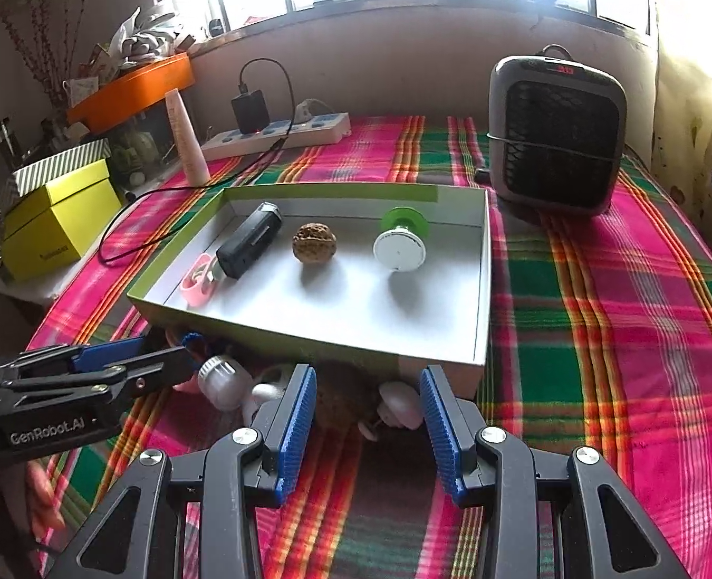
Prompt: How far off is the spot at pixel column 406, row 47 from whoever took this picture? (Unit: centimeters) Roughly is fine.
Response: 43 centimeters

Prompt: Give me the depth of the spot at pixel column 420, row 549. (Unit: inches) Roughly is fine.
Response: 4 inches

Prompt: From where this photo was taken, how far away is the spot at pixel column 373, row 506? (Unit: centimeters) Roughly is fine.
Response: 12 centimeters

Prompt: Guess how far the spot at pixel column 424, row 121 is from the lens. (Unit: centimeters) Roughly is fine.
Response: 45 centimeters

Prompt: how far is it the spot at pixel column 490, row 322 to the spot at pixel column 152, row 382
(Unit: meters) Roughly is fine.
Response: 0.18 meters

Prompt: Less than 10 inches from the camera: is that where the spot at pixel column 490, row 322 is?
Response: Yes

